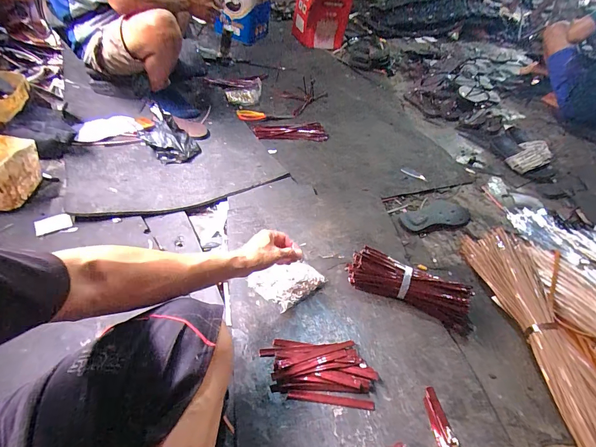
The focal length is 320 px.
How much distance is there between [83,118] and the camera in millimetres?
1100

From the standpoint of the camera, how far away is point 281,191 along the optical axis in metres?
0.923

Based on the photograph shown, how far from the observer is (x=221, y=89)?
1363 mm

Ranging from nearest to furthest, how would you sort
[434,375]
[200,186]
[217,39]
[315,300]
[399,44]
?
[434,375] → [315,300] → [200,186] → [217,39] → [399,44]

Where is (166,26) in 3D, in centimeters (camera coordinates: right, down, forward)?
(-36.0, -54.0, 88.5)

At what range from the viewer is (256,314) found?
0.649m

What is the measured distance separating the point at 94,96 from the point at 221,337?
3.919 ft

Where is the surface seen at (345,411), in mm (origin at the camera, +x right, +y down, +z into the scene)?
(78, 311, 535)

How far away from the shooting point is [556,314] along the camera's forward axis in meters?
0.697

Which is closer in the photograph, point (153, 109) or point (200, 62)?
point (153, 109)

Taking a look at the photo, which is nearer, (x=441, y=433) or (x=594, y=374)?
(x=441, y=433)

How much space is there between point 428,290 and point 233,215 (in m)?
0.500

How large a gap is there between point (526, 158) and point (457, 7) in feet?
5.229

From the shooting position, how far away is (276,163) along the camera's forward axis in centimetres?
102.7

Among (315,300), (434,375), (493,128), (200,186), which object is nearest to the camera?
(434,375)

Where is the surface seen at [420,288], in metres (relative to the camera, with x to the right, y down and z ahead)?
(0.256, 0.137, 0.678)

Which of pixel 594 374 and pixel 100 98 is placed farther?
pixel 100 98

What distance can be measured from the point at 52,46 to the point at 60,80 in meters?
0.148

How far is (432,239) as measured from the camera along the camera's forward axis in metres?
0.871

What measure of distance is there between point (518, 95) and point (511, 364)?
1.558 meters

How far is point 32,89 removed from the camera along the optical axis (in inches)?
40.79

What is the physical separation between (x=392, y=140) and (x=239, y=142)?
575 mm

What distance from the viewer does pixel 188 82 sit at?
136.7 cm
